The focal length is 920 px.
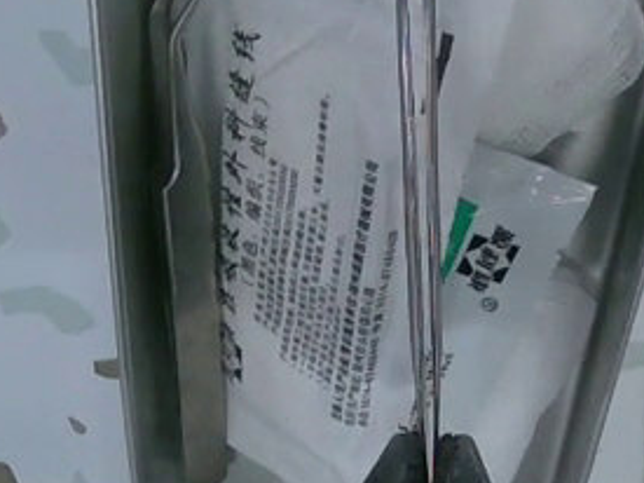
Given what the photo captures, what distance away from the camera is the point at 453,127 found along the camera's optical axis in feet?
0.48

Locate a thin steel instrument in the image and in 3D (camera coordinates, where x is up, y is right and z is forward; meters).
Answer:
(420,146), at (0.015, 0.016, 0.149)

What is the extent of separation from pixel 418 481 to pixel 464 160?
2.19 inches

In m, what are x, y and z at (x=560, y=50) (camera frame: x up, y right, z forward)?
(0.029, 0.036, 0.136)

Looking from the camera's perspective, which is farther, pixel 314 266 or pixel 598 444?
pixel 598 444

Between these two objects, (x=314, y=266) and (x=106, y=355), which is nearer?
(x=314, y=266)

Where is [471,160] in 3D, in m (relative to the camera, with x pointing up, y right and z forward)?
(0.013, 0.025, 0.149)

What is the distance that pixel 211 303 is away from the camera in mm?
191

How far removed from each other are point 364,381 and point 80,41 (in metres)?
0.08

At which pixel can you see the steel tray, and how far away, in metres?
[118, 193], 0.181 metres

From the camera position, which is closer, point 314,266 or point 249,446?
point 314,266

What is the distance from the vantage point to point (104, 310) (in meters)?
0.20

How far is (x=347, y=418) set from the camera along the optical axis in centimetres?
17.8

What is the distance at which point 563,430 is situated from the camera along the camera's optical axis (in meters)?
0.20

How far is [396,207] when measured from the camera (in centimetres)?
15.4

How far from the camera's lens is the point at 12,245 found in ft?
0.65

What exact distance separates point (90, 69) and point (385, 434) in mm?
86

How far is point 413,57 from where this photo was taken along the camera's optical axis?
0.467 ft

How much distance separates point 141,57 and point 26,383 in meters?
0.09
